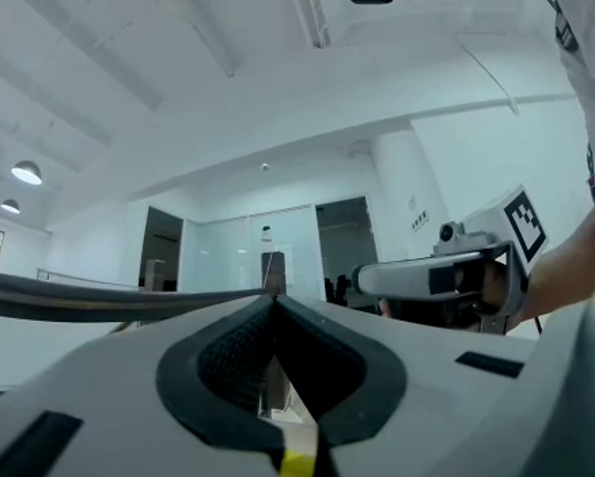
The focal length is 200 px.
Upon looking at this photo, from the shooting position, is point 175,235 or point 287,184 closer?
point 287,184

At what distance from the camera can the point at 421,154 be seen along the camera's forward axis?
1.77 metres

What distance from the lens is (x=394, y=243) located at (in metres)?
3.83

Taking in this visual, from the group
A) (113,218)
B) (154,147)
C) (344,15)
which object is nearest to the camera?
(344,15)

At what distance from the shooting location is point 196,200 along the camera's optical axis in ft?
15.54

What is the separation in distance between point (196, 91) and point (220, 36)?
106.4cm

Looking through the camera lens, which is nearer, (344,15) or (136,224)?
(344,15)

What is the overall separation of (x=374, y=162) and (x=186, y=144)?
12.173 ft

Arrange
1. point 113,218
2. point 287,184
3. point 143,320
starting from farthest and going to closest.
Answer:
point 287,184
point 113,218
point 143,320

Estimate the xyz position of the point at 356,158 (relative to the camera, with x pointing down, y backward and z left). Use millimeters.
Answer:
(-1734, -4262, -1344)

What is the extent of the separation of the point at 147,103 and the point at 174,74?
0.82m

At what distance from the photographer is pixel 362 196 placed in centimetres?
414.2

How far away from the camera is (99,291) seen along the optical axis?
1.297 feet

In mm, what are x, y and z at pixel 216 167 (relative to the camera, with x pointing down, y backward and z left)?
(-848, -2271, 986)

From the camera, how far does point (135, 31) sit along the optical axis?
1417 millimetres

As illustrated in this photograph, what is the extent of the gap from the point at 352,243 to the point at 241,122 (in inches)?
213.29

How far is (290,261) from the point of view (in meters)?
4.37

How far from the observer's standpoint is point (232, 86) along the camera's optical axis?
2.40 metres

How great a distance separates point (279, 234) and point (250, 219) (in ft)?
2.55

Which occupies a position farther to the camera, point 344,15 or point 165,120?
point 165,120

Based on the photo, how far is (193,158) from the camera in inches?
91.33

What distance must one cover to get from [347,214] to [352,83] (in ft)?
16.17

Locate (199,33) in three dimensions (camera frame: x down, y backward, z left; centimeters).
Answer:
(-265.0, -166.0, 124.9)
